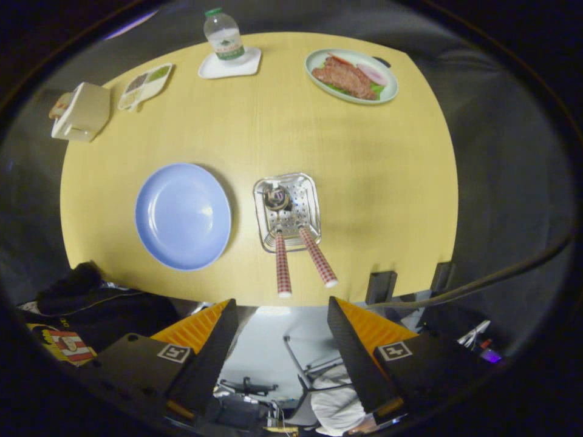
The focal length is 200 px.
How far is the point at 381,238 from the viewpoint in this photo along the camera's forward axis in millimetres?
344

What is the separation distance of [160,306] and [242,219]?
14.16 inches

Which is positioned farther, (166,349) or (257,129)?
(257,129)

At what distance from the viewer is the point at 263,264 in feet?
1.15

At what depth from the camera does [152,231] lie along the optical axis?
32.7 cm

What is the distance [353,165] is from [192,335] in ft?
1.14

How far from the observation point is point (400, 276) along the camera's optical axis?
0.35 meters

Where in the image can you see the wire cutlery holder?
(287, 212)

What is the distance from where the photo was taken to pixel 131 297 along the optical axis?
31.8 centimetres

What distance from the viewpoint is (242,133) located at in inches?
12.45

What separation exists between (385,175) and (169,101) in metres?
0.48

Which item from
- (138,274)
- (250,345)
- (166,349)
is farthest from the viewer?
(250,345)

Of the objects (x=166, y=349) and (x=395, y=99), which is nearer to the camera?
(x=166, y=349)

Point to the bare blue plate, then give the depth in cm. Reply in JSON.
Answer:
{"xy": [183, 215], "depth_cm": 32.8}

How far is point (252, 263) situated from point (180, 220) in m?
0.16

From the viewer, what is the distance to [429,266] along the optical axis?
1.163 feet

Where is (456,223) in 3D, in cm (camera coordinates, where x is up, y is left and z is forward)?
(-0.8, -38.1, 34.2)

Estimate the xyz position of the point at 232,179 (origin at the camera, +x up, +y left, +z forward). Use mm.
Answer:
(78, 102, 328)

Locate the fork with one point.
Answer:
(282, 262)

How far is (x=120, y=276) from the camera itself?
1.156 ft
